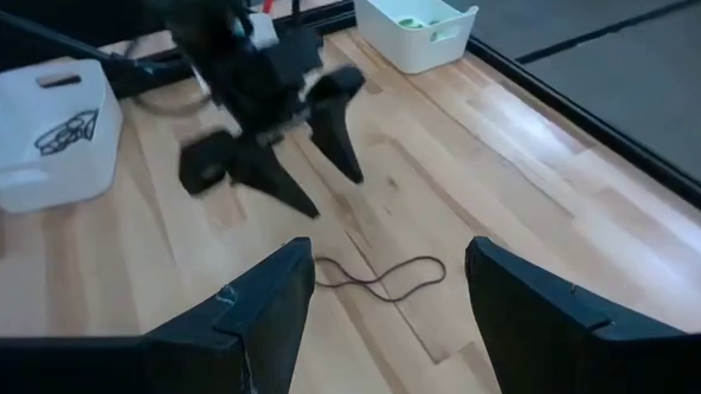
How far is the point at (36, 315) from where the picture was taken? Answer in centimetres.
38.5 cm.
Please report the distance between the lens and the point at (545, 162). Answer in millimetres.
483 mm.
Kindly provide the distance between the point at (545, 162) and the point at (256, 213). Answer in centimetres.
36.4 cm.
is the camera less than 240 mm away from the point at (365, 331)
Nope.
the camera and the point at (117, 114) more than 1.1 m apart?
Nope.
